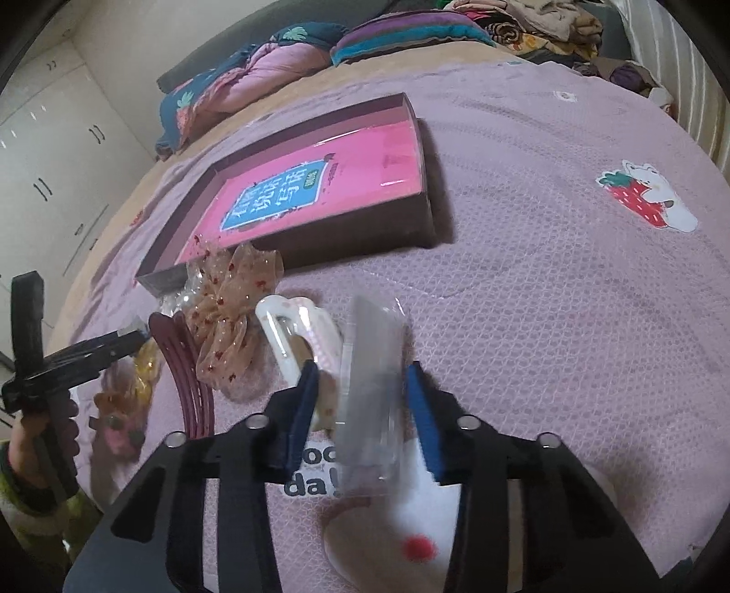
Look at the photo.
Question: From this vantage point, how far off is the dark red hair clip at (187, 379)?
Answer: Approximately 16.1 cm

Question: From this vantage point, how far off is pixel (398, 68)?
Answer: Approximately 52.1 cm

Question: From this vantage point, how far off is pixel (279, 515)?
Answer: Approximately 10.5 cm

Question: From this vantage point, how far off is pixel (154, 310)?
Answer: Approximately 24.6 cm

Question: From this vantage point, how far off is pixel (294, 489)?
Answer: Approximately 11.2 cm

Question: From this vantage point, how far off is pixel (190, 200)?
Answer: Approximately 32.0 cm

